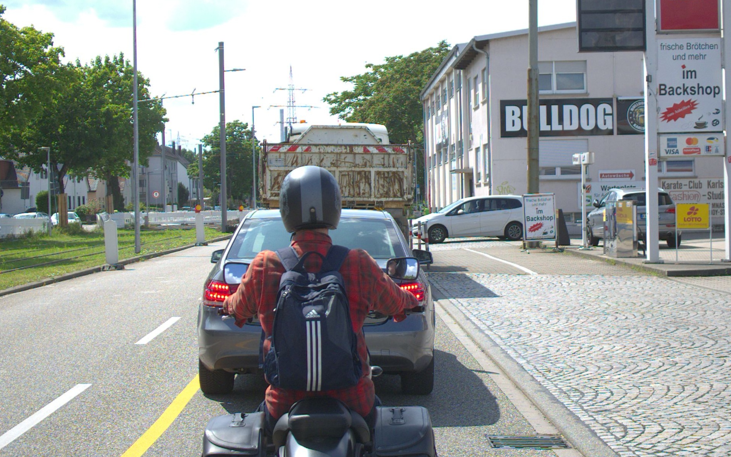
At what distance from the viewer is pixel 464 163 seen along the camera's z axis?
6803 centimetres

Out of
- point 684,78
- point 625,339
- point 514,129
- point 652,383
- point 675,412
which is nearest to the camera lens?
point 675,412

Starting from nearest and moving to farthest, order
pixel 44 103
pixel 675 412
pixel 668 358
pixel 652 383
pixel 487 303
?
pixel 675 412
pixel 652 383
pixel 668 358
pixel 487 303
pixel 44 103

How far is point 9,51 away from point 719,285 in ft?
137

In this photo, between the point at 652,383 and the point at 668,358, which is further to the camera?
the point at 668,358

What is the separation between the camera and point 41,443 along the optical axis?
27.6 ft

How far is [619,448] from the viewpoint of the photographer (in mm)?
8103

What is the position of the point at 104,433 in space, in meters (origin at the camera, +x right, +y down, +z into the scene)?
(-1.76, 1.38, 8.89)

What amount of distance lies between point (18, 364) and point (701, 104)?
16.6 m

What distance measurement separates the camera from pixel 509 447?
8.48m

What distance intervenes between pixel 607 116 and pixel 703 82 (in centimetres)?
2419

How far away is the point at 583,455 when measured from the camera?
322 inches

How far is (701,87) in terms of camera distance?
25.5m

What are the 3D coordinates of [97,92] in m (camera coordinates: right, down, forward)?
(-14.82, -7.44, 72.66)

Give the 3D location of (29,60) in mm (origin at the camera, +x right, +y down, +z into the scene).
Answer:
(-15022, -7481, 58857)

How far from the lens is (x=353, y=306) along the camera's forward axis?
477cm

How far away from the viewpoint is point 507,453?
823 cm

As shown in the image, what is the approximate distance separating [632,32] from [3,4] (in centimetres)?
3985

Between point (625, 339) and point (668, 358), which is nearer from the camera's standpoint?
point (668, 358)

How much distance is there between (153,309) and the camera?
60.3 ft

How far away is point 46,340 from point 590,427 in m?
7.75

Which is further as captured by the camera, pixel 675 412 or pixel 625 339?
pixel 625 339

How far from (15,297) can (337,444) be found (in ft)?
59.7
